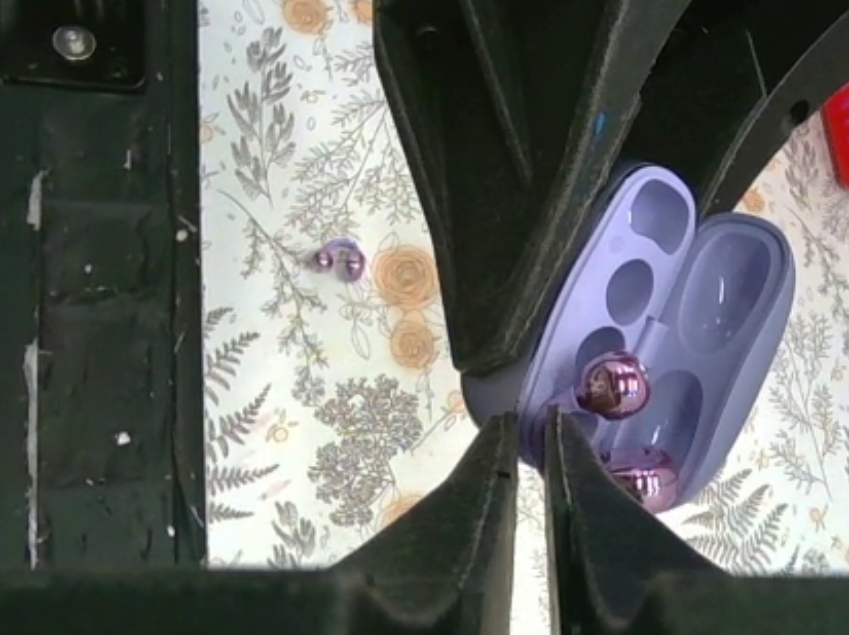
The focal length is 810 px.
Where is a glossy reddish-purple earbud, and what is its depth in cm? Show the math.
Pixel: (613, 389)
Edge pixels: (582, 371), (648, 399)
Span in pixels = √((648 - 582)² + (399 - 371)²) = 72 px
Actual span ≈ 1.4 cm
Distance = focal length · actual span / span in pixels = 810 · 1.4 / 72 = 15.8 cm
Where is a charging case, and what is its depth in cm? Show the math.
Pixel: (669, 290)
Edge pixels: (567, 279), (744, 419)
Span in pixels = √((744 - 567)² + (419 - 279)²) = 226 px
Actual span ≈ 4.4 cm
Distance = focal length · actual span / span in pixels = 810 · 4.4 / 226 = 15.8 cm
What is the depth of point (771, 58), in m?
0.174
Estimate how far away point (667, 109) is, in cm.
18.4
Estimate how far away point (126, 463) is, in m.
0.403
